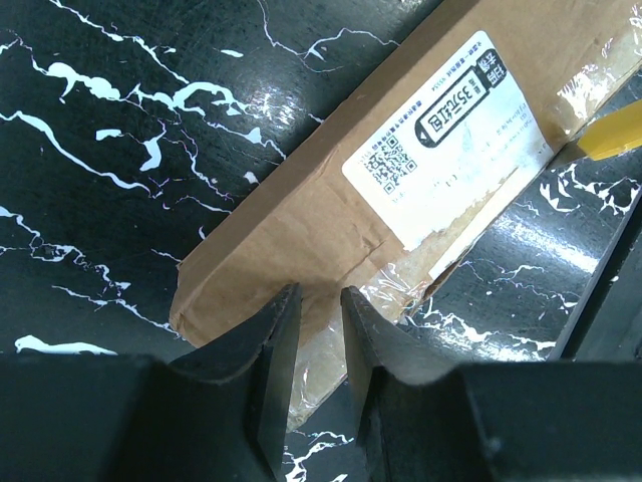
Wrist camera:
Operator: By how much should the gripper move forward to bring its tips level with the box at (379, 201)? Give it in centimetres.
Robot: 2.6 cm
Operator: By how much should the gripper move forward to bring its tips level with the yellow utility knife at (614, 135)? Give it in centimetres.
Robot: 3.9 cm
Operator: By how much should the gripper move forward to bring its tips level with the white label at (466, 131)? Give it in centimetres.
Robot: 4.9 cm
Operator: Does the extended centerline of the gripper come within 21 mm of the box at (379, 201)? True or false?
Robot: False
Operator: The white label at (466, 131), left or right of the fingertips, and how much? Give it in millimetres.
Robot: Right: 57 mm
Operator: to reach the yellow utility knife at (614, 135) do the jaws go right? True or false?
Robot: True
